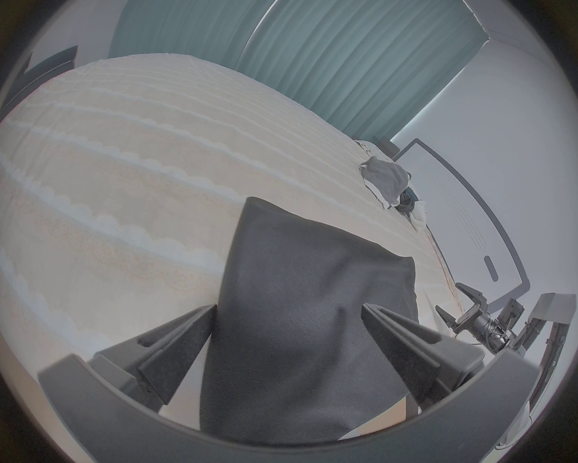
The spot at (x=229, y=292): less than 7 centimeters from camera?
No.
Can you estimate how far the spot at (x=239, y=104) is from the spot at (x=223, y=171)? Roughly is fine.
29 centimeters.
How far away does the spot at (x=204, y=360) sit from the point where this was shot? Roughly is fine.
7 centimeters.
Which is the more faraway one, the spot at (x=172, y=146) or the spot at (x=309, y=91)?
The spot at (x=309, y=91).
